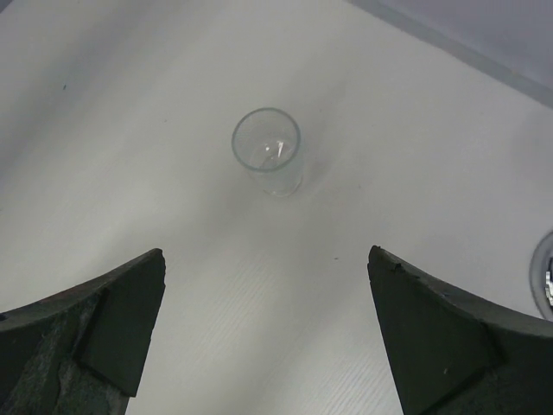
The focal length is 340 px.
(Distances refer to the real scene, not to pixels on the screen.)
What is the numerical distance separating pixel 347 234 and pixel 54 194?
1.328ft

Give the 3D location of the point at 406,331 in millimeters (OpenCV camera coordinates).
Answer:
(42, 39, 108)

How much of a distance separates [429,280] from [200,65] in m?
0.477

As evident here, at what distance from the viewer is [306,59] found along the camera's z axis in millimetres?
470

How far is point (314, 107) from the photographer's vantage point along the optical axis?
0.451m

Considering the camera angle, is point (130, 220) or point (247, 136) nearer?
point (247, 136)

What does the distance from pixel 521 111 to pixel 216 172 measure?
392mm

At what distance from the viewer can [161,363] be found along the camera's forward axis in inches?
15.73

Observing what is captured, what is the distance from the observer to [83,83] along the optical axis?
0.509 meters

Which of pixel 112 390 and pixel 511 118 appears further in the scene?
pixel 511 118

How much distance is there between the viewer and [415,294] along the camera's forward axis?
10.2 cm

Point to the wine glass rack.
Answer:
(545, 277)

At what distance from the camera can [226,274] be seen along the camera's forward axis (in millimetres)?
415

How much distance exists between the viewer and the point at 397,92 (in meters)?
0.442

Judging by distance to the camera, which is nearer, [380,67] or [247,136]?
[247,136]

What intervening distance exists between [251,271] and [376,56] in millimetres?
331

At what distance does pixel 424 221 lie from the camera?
40.0cm

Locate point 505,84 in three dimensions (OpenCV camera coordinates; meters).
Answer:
(0.292, -0.161, 0.427)
